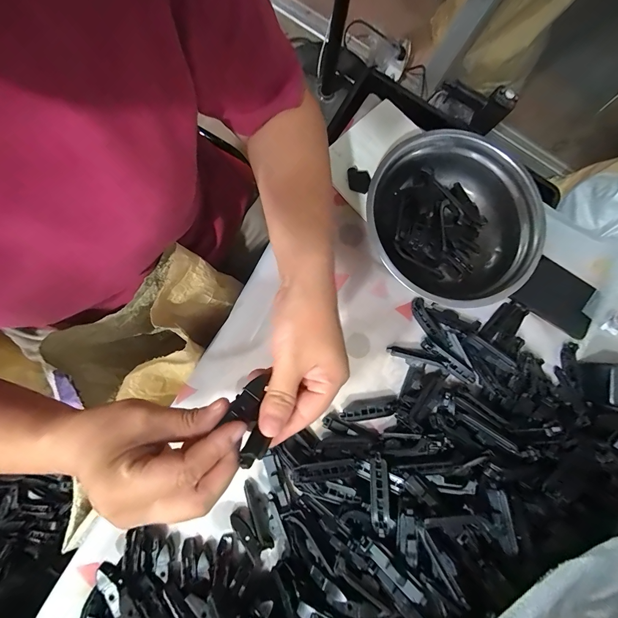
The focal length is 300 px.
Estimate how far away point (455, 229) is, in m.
0.342
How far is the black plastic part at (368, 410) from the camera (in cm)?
36.6
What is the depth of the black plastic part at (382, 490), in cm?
32.6
